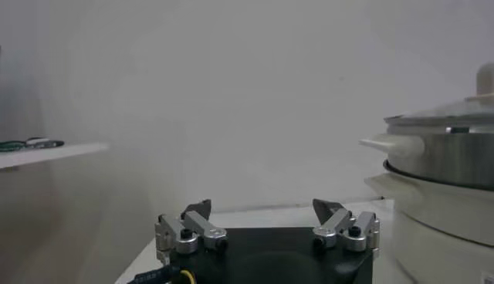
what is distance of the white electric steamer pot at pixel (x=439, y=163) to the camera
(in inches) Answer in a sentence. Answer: Measured from the camera, the white electric steamer pot at pixel (x=439, y=163) is 10.7 inches away.
